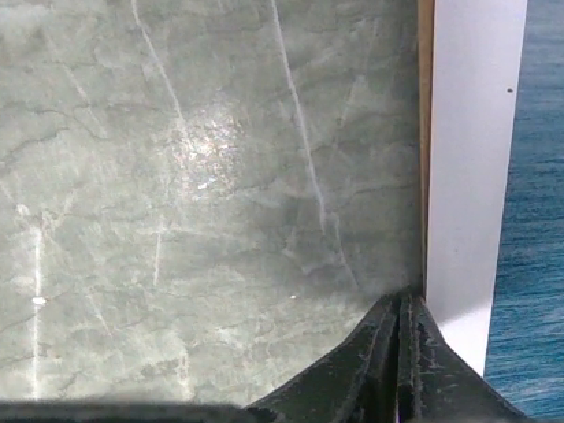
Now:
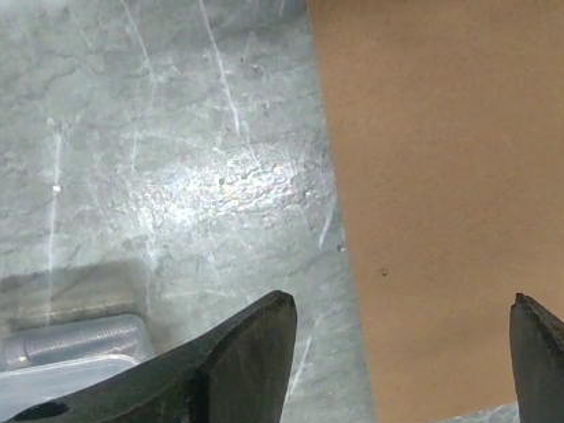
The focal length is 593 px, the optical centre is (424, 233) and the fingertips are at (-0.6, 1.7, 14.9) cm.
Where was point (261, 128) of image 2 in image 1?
[360, 222]
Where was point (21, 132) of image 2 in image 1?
out of view
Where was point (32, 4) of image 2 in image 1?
out of view
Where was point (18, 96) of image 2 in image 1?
out of view
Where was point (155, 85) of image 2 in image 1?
[193, 158]
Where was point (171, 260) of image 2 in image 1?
[212, 391]
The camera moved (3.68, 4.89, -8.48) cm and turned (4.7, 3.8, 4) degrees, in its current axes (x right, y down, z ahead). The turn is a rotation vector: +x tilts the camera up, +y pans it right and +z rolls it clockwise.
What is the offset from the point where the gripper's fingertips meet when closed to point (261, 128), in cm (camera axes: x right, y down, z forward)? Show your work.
Same point in image 1: (360, 222)
Lens distortion: small
Corrected for the turn = (360, 222) rotated by (-4.7, -3.8, -4) degrees = (321, 277)
Shift in y = 277 − 128 = 149 px
Pixels from centre = 277 − 233 = 44 px
Depth = (focal length × move down − pixels from centre × move ahead) ÷ shift = (593 × 4.89 − 44 × (-8.48)) ÷ 149 = (2899.77 − (-373.12)) ÷ 149 = 3272.89 ÷ 149 = 22.0 cm
Right of the camera = (x − centre x) × depth ÷ focal length = (261 − 424) × 22.0 ÷ 593 = -6.0 cm
Down from the camera = (y − centre y) × depth ÷ focal length = (128 − 233) × 22.0 ÷ 593 = -3.9 cm
Offset = (right, down, depth) − fingertips = (-6.0, -3.9, 22.0) − (-0.6, 1.7, 14.9) = (-5.4, -5.6, 7.1) cm
Between the fingers? no
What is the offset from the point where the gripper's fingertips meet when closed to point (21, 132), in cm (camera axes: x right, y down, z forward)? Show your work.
Same point in image 1: out of view, so can't triangulate
Depth ≈ 19.9 cm
Right of the camera ≈ -13.7 cm
Down from the camera ≈ -3.5 cm
Offset = (right, down, depth) − fingertips = (-13.7, -3.5, 19.9) − (-0.6, 1.7, 14.9) = (-13.1, -5.2, 5.0) cm
Between the fingers? no
